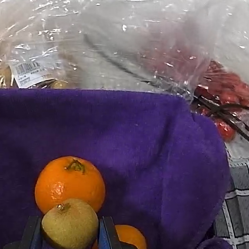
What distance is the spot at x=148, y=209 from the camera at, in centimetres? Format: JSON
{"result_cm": 16.1}
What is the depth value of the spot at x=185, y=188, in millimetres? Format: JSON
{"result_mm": 156}
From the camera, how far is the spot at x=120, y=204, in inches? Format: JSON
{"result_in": 6.3}
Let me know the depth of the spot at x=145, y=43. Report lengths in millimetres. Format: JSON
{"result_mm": 199}
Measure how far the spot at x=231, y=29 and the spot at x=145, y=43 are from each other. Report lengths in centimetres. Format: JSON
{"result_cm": 16.0}
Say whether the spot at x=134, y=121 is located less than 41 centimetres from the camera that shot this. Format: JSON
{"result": true}
